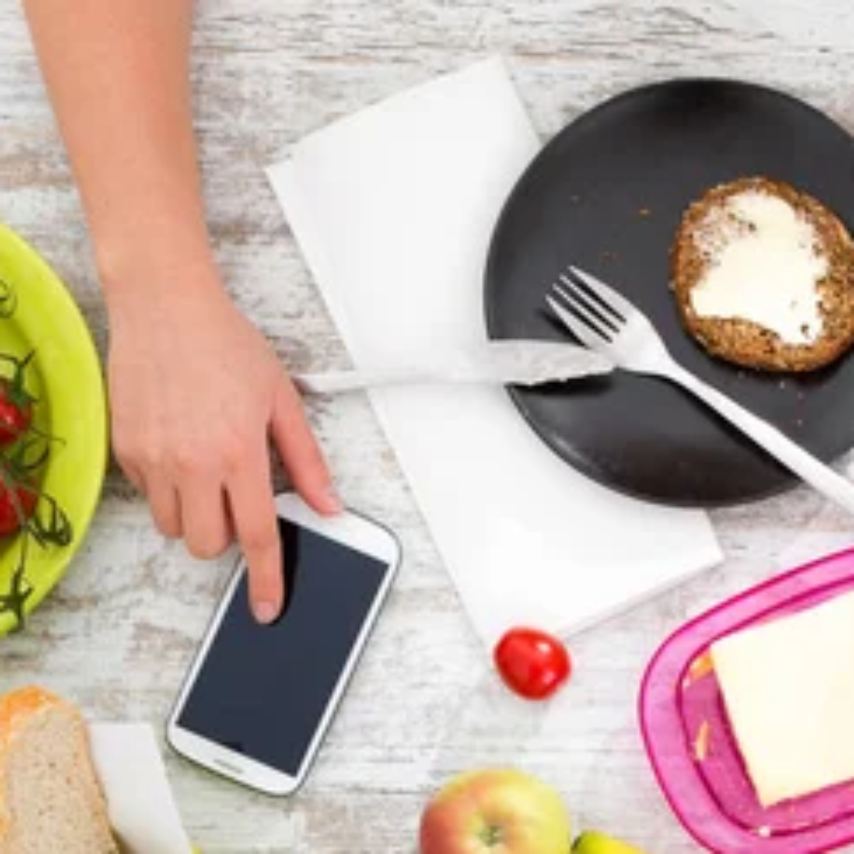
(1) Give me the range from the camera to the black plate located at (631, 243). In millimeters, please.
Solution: I'd estimate 1153 millimeters.
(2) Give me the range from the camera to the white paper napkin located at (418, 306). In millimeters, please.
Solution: I'd estimate 1171 millimeters.
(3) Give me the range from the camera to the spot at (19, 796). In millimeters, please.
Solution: I'd estimate 1052 millimeters.
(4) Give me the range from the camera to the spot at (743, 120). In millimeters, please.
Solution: I'd estimate 1150 millimeters.
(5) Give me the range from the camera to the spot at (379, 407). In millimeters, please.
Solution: I'd estimate 1167 millimeters.
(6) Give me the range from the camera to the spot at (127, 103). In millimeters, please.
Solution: I'd estimate 1106 millimeters.
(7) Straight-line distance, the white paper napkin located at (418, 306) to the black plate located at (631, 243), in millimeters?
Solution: roughly 112 millimeters
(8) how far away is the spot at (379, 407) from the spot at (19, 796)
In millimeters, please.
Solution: Around 266 millimeters.
